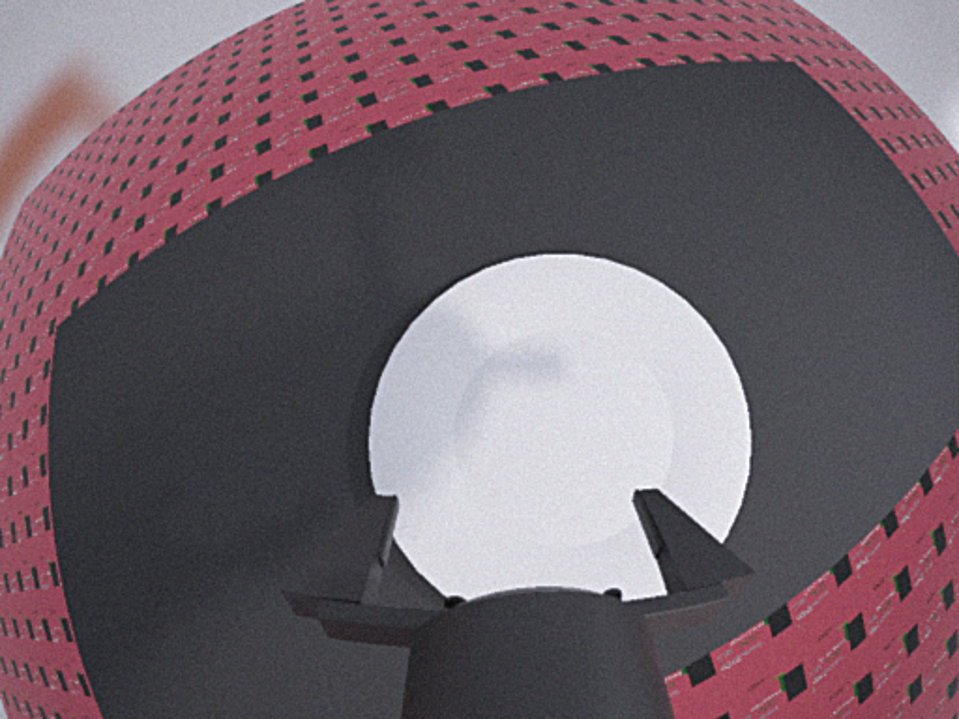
Input: Left of the end effector or right of it, where's the plate at pixel column 555, row 427?
Output: right
Input: Is it a move to the right to line the TCP up with the point at column 261, row 244? (Y/N)
Output: N
Input: How far does the hand have to reach forward to get level with the point at column 604, row 493 in centimetres? Just the number.
Output: 8.5
